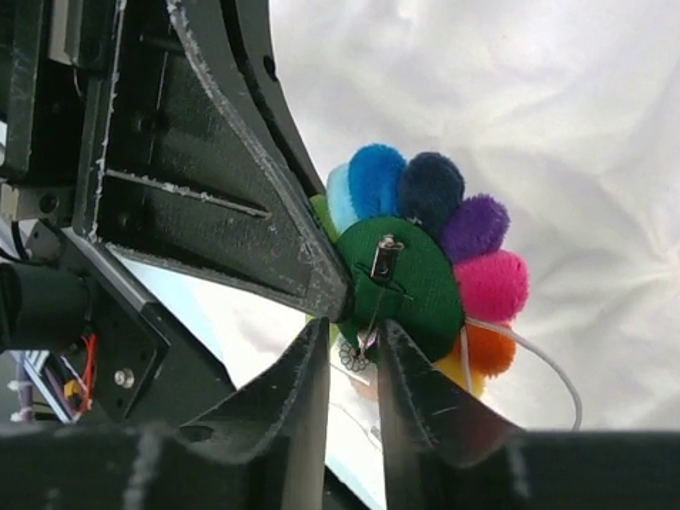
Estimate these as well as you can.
The slim slit at 354,338 — depth? -> 15.6 cm
The brooch at 419,281 — depth? -> 14.2 cm
The surface at 632,81 — depth? -> 25.1 cm
The surface at 272,398 — depth? -> 9.2 cm
The surface at 612,99 — depth? -> 25.4 cm
The surface at 161,354 — depth? -> 38.8 cm
Is the surface at 508,188 more in the foreground than the surface at 442,438? -> no
